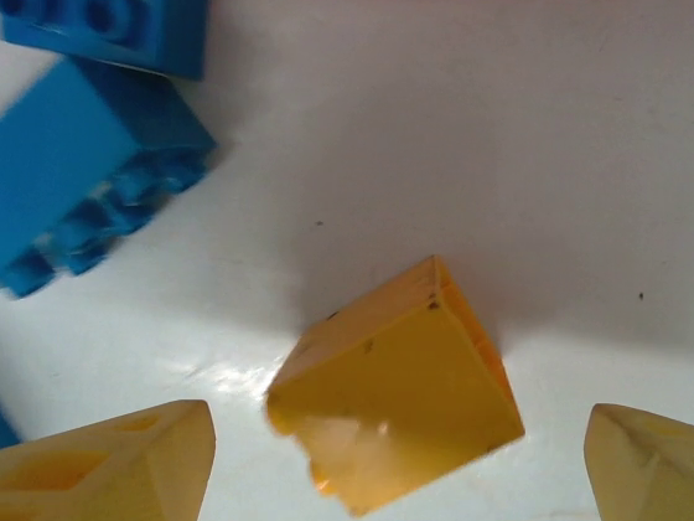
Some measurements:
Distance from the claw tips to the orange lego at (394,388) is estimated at 1 centimetre.
